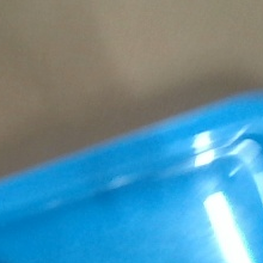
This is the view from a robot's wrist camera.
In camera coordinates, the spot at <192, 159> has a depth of 9.2 inches.
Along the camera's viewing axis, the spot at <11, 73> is 9.1 inches out.
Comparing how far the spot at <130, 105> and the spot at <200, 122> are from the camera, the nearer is the spot at <200, 122>.
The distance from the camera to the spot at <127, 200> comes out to 9.2 inches.
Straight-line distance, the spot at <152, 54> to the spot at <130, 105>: 1.1 inches.
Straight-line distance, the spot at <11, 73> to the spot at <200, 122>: 3.8 inches.
